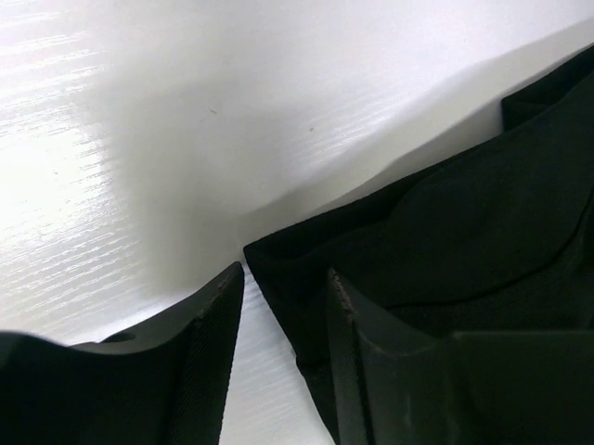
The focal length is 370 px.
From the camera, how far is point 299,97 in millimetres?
137

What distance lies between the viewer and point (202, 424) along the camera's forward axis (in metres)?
0.084

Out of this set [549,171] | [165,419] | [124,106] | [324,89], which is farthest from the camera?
[549,171]

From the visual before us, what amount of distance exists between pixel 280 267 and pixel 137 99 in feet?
0.262

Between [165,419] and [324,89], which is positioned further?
[324,89]

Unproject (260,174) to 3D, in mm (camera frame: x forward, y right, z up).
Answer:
(142, -14, 20)

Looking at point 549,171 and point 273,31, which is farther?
point 549,171

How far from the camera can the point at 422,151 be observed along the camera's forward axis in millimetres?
163

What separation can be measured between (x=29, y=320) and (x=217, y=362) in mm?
83

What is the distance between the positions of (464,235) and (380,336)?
111 mm

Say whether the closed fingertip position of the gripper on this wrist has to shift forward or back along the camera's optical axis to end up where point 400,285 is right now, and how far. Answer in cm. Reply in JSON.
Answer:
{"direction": "forward", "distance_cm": 2.0}

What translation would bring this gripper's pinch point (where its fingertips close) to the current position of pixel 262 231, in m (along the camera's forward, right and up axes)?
(0.000, -0.008, 0.014)

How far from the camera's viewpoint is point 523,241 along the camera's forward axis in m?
0.173

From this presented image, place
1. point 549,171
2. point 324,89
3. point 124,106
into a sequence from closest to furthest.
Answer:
point 124,106, point 324,89, point 549,171

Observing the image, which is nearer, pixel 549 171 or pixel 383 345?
pixel 383 345

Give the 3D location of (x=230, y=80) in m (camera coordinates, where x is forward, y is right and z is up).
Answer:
(0.127, -0.023, 0.051)

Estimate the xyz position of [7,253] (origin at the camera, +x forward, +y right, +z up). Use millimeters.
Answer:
(121, -97, -9)

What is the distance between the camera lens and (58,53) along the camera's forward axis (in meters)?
0.108

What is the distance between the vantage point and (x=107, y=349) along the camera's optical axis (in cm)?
6.2

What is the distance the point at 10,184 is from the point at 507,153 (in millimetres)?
188

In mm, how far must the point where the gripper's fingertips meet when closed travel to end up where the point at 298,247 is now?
11

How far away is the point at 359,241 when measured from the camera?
0.154 meters

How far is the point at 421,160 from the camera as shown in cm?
16.4

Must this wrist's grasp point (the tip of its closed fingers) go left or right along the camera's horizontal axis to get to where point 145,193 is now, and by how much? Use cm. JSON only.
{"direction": "left", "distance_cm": 4.8}

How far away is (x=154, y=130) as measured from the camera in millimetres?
124

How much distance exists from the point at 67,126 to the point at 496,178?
0.167 meters
